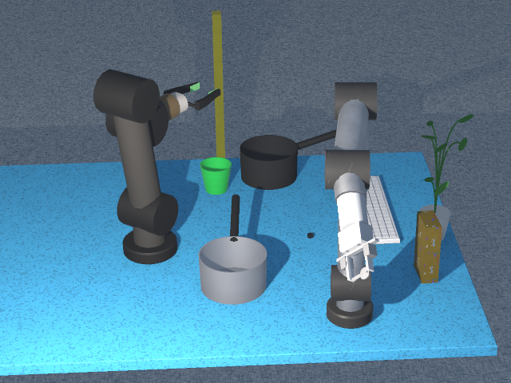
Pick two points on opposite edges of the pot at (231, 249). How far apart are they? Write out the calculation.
Actual size: about 16.3 cm
Endpoints: (200, 249), (265, 249)
Size in the image = 265 - 200 = 65 px
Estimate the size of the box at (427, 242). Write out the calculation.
Actual size: about 18.2 cm
Endpoints: (425, 283), (430, 211)
Size in the image = sqrt((430 - 425)^2 + (283 - 211)^2) = 72 px
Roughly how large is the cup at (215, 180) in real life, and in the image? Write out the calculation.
Actual size: about 11.3 cm
Endpoints: (215, 157), (215, 194)
Size in the image = 194 - 157 = 37 px
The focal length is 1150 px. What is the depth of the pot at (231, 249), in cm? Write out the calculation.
Depth = focal length * actual size / size in the image = 1150 * 16.3 / 65 = 288.4 cm
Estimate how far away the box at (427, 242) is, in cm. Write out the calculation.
Depth = focal length * actual size / size in the image = 1150 * 18.2 / 72 = 290.7 cm
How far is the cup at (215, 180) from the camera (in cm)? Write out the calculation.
Depth = focal length * actual size / size in the image = 1150 * 11.3 / 37 = 351.2 cm
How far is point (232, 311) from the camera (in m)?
2.80
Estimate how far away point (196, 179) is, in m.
3.40
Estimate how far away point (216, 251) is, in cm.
293.2
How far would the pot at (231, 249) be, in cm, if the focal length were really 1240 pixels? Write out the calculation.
Depth = focal length * actual size / size in the image = 1240 * 16.3 / 65 = 311.0 cm
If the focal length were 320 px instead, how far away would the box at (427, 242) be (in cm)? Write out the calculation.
Depth = focal length * actual size / size in the image = 320 * 18.2 / 72 = 80.9 cm
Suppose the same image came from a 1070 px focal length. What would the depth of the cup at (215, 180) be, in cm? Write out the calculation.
Depth = focal length * actual size / size in the image = 1070 * 11.3 / 37 = 326.8 cm
